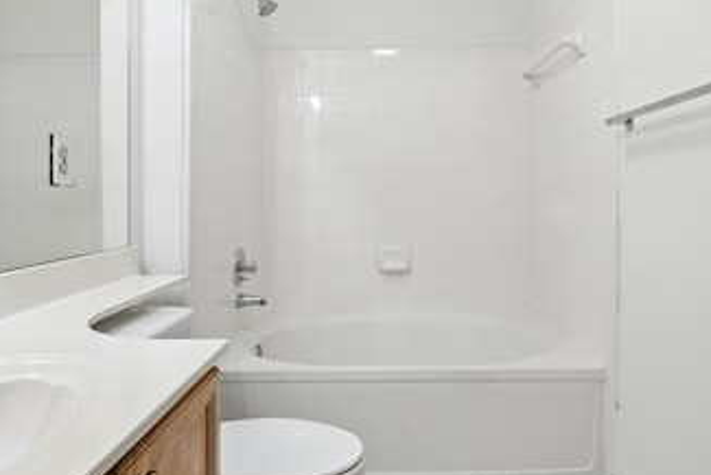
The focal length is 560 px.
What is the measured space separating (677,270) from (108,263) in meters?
1.57

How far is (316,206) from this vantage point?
292 cm

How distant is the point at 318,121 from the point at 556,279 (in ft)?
4.67

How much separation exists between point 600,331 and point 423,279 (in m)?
1.09

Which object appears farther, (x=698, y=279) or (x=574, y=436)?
(x=574, y=436)

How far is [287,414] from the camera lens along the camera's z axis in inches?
78.6

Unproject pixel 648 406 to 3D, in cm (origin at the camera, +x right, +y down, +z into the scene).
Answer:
(88, 50, 162)

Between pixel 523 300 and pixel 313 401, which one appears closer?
pixel 313 401

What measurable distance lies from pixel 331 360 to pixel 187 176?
1.28 m

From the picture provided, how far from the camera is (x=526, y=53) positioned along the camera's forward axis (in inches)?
110

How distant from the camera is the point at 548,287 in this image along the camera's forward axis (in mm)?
2518

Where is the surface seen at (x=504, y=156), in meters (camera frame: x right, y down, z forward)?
(0.79, -0.43, 2.83)

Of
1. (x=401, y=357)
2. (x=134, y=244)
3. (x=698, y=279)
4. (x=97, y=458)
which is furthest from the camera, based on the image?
(x=401, y=357)

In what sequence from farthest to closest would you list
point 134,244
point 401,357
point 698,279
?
point 401,357 → point 134,244 → point 698,279

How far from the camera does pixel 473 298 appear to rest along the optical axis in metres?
2.88

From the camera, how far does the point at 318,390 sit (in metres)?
1.99

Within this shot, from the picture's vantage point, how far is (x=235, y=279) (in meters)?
2.35

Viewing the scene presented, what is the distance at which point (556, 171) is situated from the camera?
2380 millimetres

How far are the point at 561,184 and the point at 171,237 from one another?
1574 millimetres

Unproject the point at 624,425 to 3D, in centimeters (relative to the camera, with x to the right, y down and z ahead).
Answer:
(89, 61, 178)

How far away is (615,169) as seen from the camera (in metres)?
1.79

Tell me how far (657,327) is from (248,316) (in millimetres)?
1710

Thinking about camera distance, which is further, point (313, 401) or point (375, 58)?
point (375, 58)
